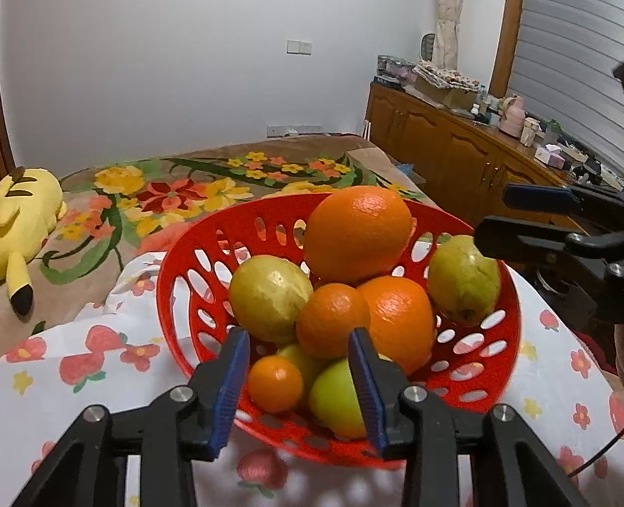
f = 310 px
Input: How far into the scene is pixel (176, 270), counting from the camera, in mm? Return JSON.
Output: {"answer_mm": 172}
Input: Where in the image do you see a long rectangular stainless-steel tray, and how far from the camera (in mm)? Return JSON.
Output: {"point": null, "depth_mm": null}
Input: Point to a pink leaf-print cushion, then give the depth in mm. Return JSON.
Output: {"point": null, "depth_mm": null}
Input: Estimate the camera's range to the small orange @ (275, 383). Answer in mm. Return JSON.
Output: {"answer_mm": 151}
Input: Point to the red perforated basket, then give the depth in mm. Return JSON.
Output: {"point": [184, 285], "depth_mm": 199}
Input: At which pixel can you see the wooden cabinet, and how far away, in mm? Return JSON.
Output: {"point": [451, 151], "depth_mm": 1488}
